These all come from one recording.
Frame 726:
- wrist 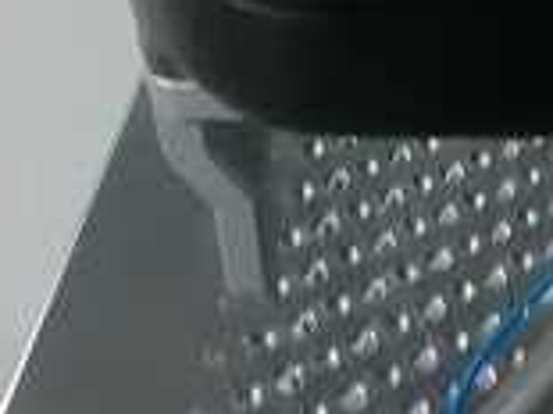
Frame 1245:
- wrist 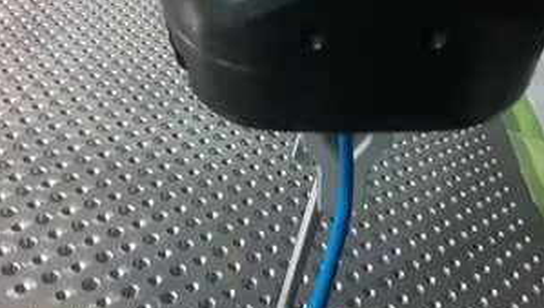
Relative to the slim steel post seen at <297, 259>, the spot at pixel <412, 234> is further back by 11 cm.
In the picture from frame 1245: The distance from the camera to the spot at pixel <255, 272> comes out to 31 cm.
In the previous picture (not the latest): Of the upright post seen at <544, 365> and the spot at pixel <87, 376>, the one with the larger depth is the spot at pixel <87, 376>.
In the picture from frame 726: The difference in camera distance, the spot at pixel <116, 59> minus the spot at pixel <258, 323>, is 6 cm.
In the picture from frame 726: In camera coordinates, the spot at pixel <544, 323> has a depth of 36 cm.
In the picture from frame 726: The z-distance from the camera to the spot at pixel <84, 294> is 33 cm.
